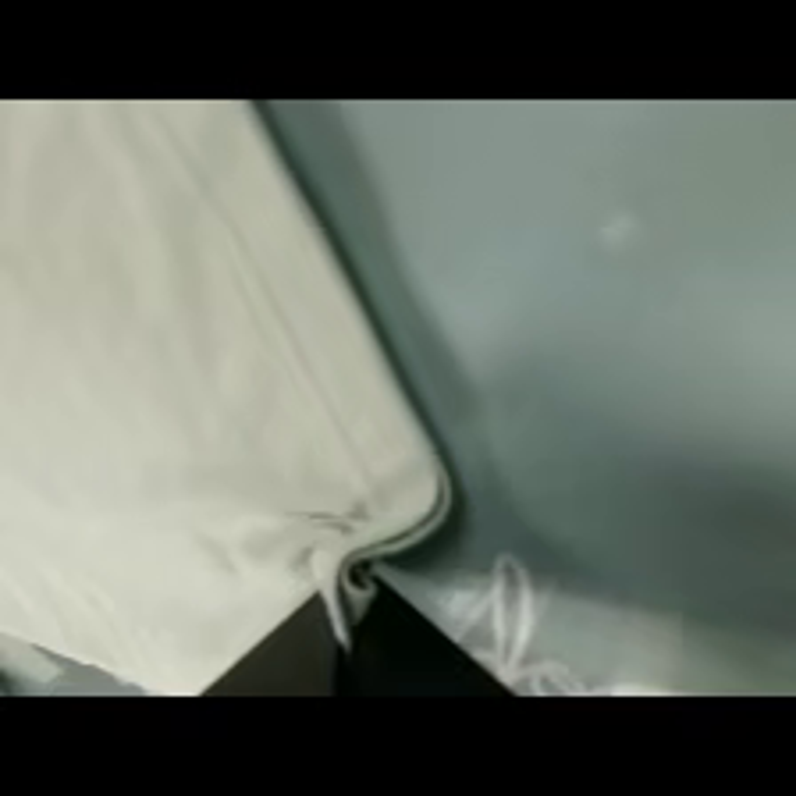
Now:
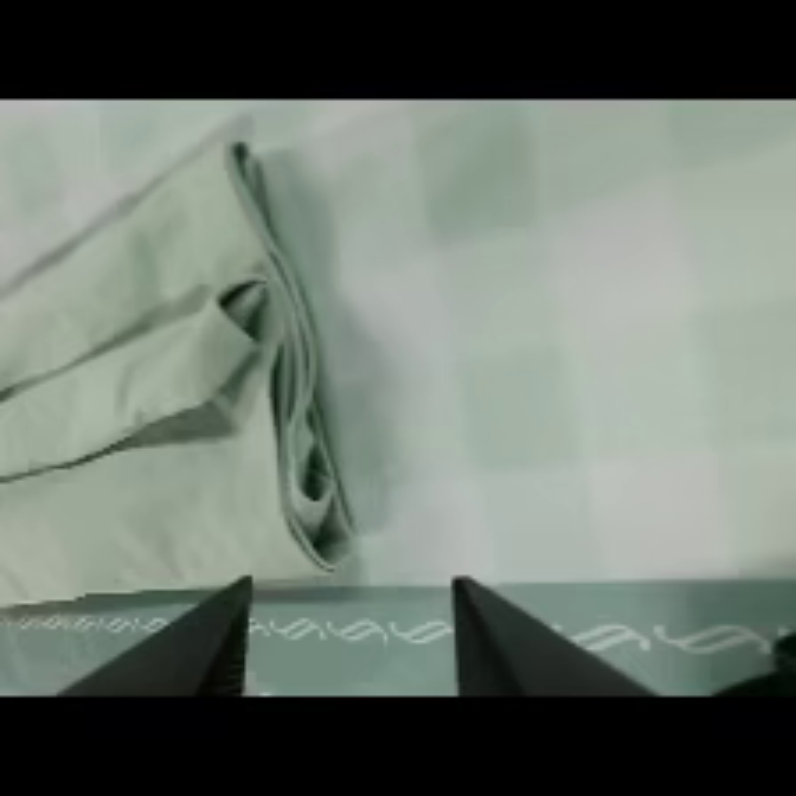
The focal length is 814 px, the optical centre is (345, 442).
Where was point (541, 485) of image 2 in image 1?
out of view
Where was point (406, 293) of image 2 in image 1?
out of view
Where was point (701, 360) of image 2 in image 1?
out of view
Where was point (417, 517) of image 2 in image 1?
out of view
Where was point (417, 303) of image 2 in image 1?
out of view
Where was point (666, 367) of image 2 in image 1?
out of view
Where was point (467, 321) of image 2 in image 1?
out of view
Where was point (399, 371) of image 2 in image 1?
out of view
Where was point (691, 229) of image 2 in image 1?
out of view
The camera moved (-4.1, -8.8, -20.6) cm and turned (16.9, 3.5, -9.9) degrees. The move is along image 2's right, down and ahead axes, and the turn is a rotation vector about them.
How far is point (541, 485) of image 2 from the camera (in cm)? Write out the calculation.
Same point in image 1: out of view, so can't triangulate
Depth by eye ≈ 29.1 cm
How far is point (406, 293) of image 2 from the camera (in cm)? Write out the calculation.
Same point in image 1: out of view, so can't triangulate
Depth by eye ≈ 31.0 cm
